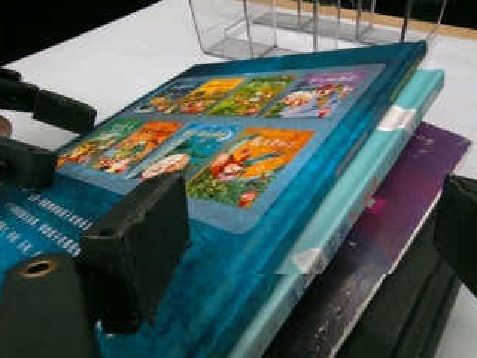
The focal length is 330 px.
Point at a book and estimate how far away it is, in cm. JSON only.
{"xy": [307, 257], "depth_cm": 10.4}
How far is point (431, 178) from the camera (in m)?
0.169
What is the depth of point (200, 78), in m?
0.263
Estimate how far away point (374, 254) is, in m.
0.141
